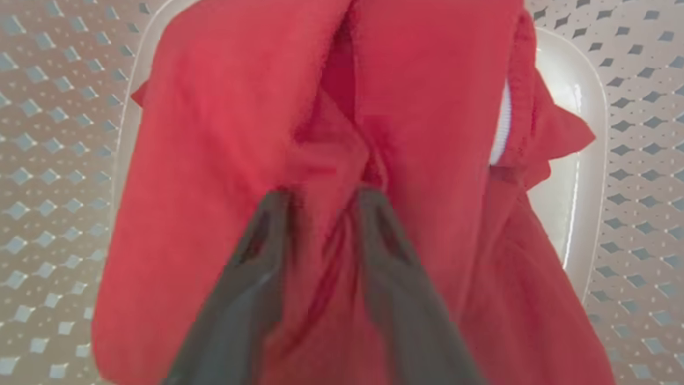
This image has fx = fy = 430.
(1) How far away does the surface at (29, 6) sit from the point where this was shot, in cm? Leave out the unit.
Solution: 14.1
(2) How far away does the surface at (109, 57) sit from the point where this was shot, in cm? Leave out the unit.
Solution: 18.9
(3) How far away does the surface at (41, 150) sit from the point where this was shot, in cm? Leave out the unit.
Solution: 16.4
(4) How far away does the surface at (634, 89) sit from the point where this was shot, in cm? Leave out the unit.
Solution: 21.0
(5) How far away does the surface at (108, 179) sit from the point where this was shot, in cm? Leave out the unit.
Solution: 20.4
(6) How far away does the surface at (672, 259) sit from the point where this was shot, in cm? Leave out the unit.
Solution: 19.4
